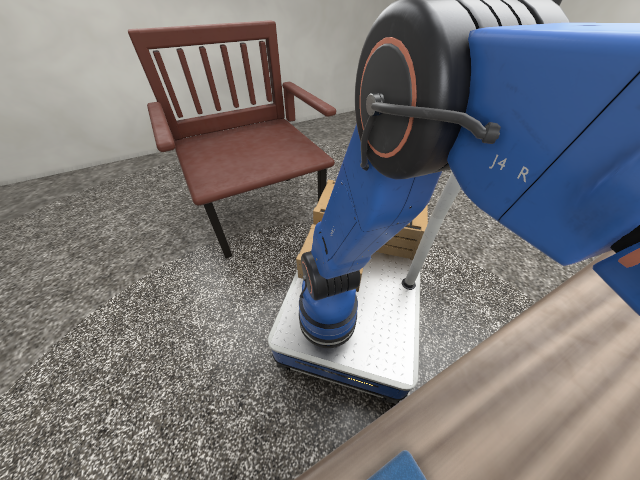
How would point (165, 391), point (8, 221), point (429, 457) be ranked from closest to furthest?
point (429, 457) → point (165, 391) → point (8, 221)

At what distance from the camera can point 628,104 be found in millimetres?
90

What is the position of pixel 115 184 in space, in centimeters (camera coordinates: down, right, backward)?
(-46.1, -169.7, -211.8)

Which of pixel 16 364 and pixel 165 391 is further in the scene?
pixel 16 364

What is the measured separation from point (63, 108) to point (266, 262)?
210.7cm

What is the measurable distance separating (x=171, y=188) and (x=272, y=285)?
4.372 ft

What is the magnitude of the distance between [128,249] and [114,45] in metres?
1.596

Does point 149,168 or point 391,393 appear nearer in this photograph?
point 391,393

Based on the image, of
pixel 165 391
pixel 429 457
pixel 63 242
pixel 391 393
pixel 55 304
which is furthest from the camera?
pixel 63 242

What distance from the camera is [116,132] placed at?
88.77 inches

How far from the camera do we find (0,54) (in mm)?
1700

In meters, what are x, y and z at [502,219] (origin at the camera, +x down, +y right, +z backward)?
(-0.012, 0.105, -0.146)

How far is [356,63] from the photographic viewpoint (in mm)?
2919

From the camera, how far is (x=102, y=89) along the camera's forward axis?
2041mm

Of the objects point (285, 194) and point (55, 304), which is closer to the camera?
point (55, 304)

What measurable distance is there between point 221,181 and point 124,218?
1.055m

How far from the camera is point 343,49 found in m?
2.752

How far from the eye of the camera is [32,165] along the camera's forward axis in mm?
2122

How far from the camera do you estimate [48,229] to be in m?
1.739

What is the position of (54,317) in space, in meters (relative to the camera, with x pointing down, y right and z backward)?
(0.391, -1.339, -1.287)

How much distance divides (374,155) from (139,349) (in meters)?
1.416

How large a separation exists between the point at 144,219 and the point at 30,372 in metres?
1.006

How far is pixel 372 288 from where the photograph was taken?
108.5cm
